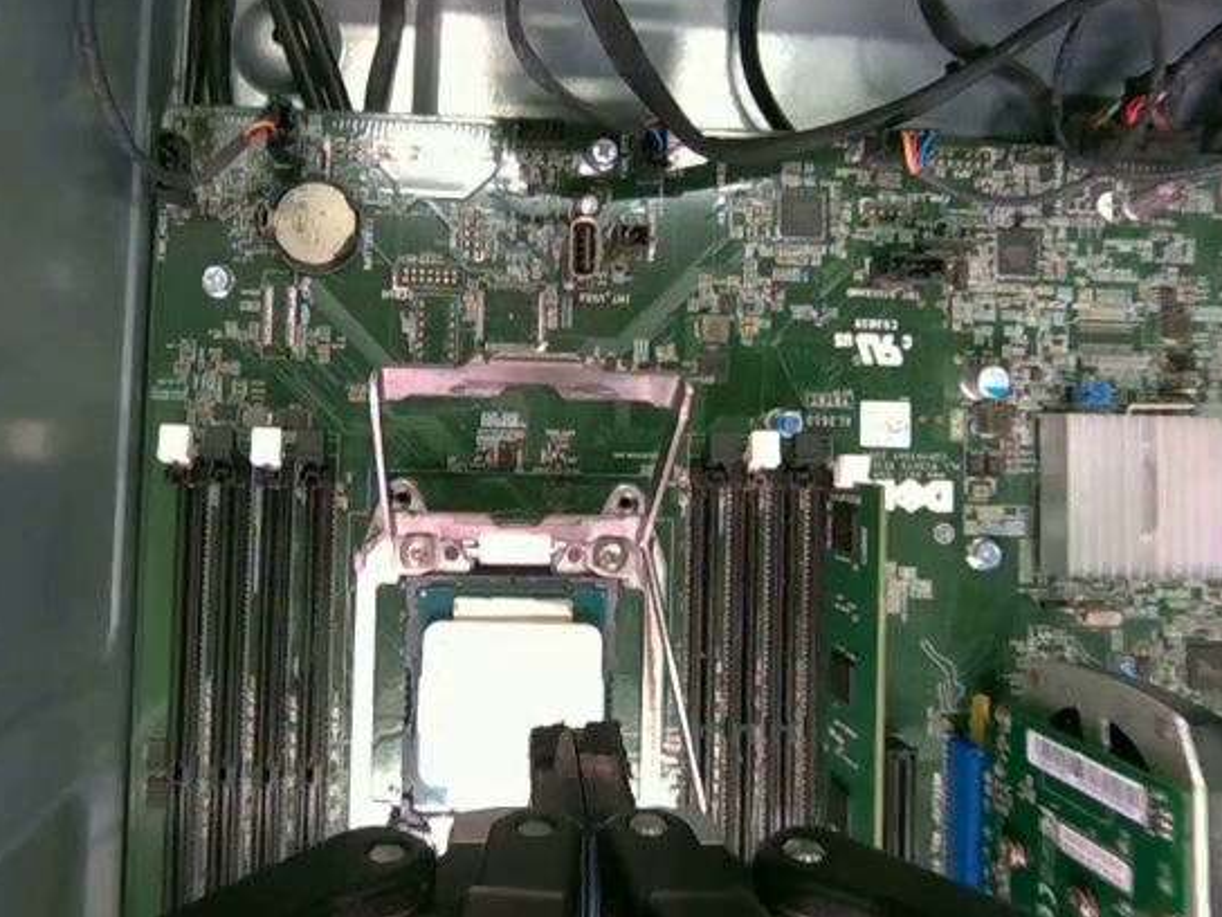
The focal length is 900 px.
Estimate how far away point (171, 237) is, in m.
0.219
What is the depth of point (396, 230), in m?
0.222
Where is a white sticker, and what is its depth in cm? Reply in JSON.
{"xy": [1117, 792], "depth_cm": 17.1}
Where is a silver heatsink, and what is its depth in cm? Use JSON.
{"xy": [1133, 484], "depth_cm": 21.9}
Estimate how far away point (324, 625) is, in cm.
21.3
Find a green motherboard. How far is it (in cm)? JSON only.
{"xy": [787, 376], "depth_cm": 22.7}
